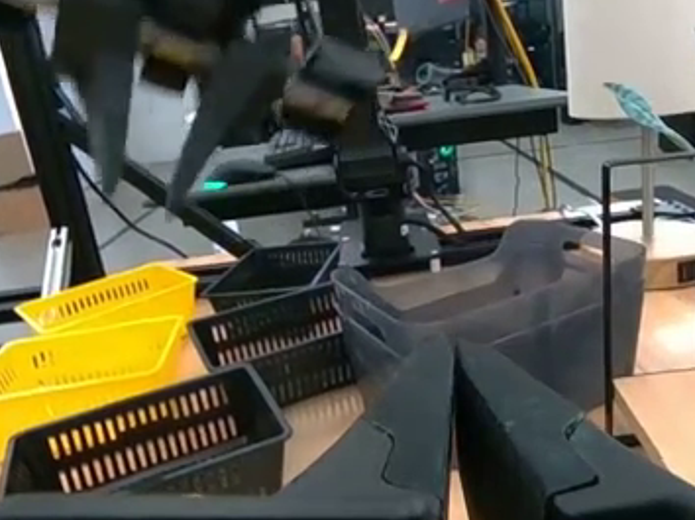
Operator: Work out how the tool tip must move in its own frame to touch the black basket at (185, 440).
Robot: 15.7 centimetres left, 22.3 centimetres down and 27.1 centimetres forward.
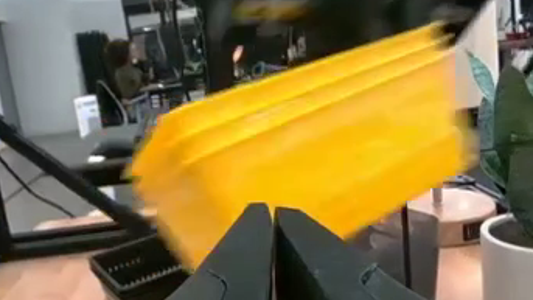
Operator: Work out how the tool tip must move in its own frame to touch the black basket at (143, 289).
Robot: 9.4 centimetres left, 26.3 centimetres down and 31.8 centimetres forward.
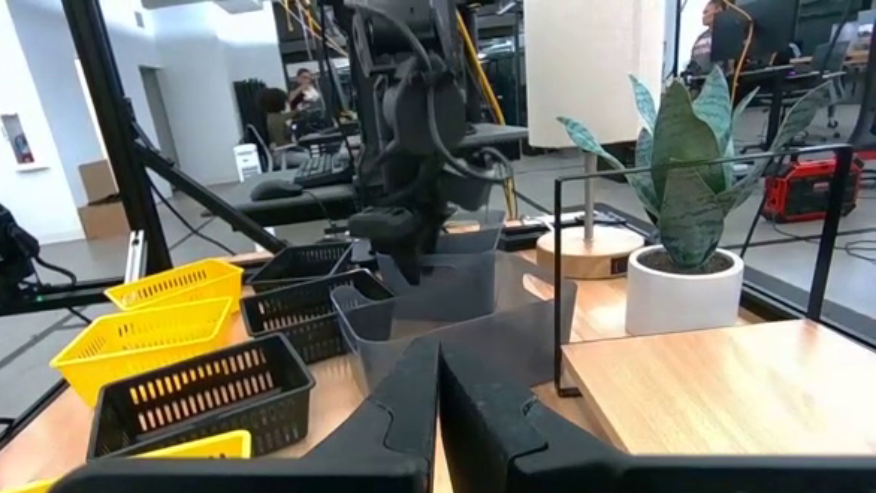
Operator: Work out how the tool tip must move in its own frame to touch the black basket at (239, 387).
Robot: 15.2 centimetres left, 20.0 centimetres down and 28.2 centimetres forward.
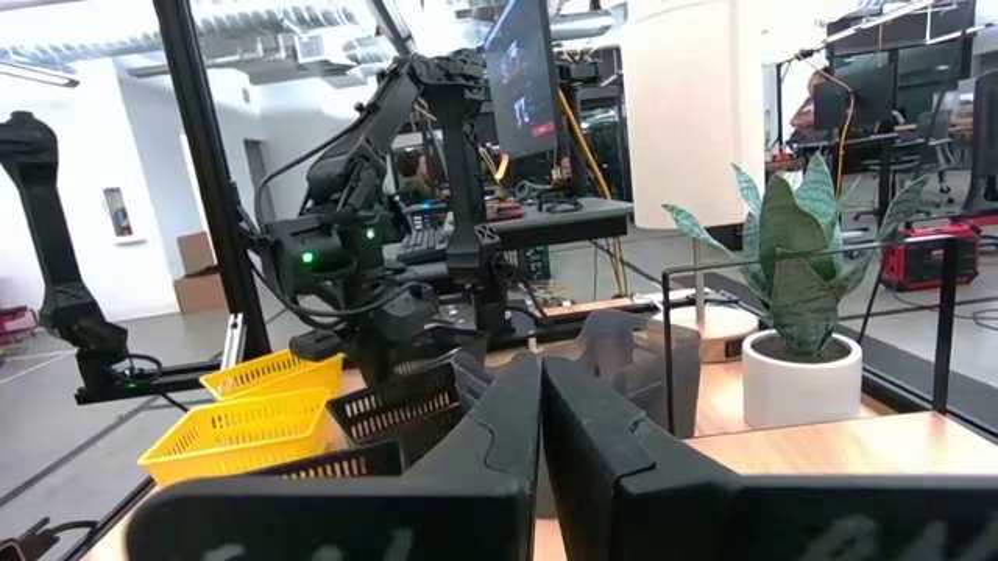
Operator: Work out how the tool tip must move in its own frame to touch the black basket at (410, 407).
Robot: 9.8 centimetres left, 24.7 centimetres down and 34.8 centimetres forward.
